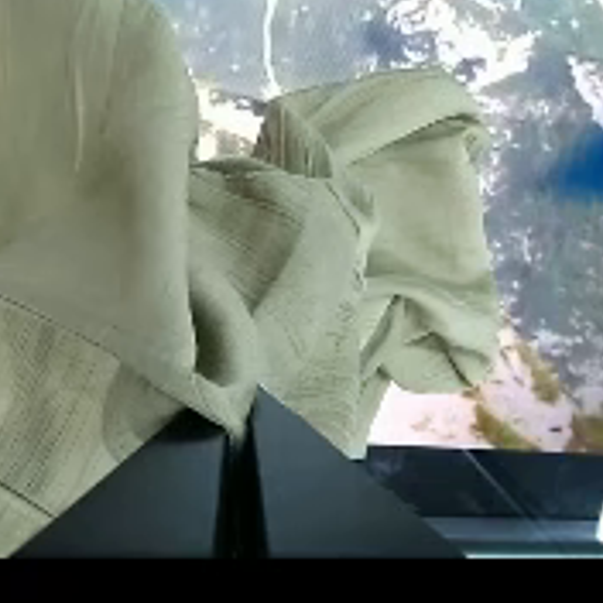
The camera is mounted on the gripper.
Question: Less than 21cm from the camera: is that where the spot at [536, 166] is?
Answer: No.

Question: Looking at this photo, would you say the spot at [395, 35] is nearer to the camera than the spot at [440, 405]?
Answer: Yes.

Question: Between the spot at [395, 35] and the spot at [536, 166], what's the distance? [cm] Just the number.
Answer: 10.1

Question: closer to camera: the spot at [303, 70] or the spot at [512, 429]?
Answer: spot at [303, 70]

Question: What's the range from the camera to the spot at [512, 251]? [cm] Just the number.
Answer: 42.7

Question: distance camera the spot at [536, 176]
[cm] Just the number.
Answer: 41.9

